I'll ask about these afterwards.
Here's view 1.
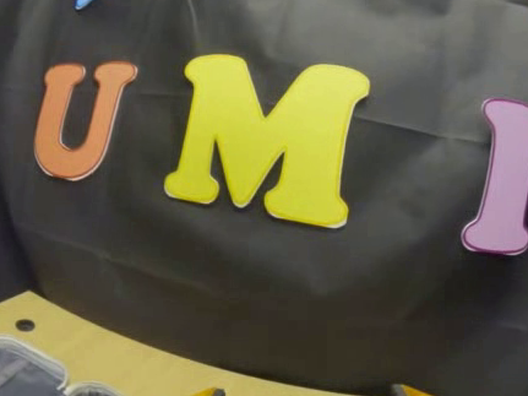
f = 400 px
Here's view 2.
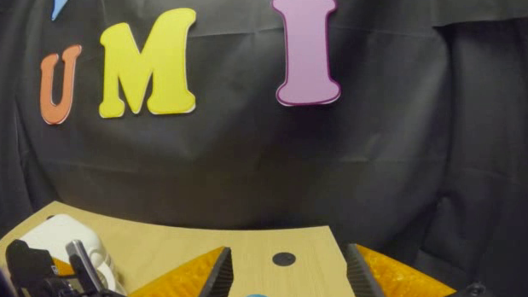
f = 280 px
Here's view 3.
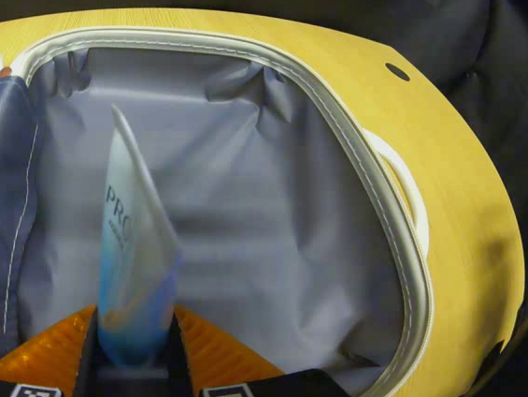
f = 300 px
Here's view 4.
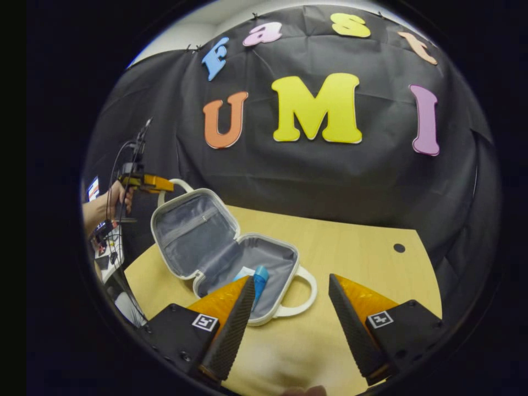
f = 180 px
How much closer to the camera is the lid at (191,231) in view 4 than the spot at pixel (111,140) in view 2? 31.9 cm.
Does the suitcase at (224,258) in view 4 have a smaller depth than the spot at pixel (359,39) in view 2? Yes.
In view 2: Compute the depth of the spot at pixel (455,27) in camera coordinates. 65.4 cm.
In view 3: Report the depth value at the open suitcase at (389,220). 15.5 cm.
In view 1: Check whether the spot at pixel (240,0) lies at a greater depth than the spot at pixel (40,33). No.
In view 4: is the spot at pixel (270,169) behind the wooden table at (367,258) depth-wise Yes.
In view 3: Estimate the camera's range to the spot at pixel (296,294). 17.4 cm.
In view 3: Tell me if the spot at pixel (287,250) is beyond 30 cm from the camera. No.
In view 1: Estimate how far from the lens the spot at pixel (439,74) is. 67.3 cm.
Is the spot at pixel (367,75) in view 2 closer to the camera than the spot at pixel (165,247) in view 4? No.
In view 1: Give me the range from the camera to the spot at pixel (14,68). 100.6 cm.
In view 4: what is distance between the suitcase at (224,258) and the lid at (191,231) 12.8 cm.
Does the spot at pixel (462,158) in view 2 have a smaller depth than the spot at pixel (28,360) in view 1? No.
